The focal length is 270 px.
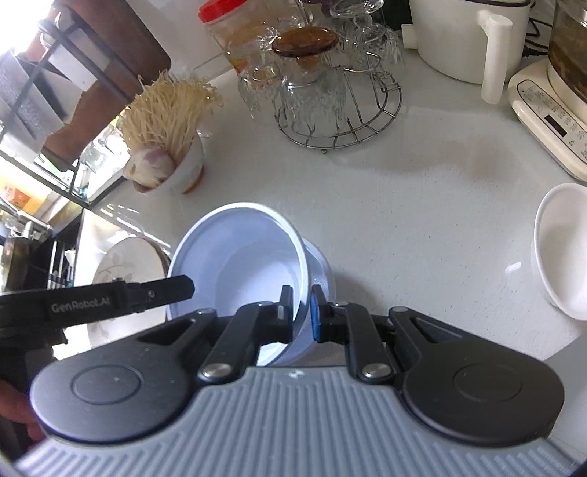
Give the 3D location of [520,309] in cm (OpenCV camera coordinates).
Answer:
(19.9, 7.5, 17.3)

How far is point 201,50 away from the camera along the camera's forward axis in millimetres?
421

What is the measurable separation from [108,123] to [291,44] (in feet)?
1.424

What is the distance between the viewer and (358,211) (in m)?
0.268

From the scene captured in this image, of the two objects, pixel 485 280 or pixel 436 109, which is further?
pixel 436 109

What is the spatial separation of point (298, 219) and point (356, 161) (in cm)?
9.1

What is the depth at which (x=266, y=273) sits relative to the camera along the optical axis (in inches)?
7.37

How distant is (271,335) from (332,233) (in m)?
0.184

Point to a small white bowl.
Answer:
(565, 250)

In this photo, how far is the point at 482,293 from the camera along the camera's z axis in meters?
0.194

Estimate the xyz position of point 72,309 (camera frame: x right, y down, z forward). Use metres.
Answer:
(-0.108, 0.040, 0.092)

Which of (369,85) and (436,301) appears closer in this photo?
(436,301)

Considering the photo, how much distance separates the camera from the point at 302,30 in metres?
0.207

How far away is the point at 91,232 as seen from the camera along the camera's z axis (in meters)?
0.458

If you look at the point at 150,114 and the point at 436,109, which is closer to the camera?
the point at 436,109

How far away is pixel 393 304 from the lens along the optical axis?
223mm

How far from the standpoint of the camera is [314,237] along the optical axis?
27.6 cm

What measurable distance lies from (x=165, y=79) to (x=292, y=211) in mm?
268
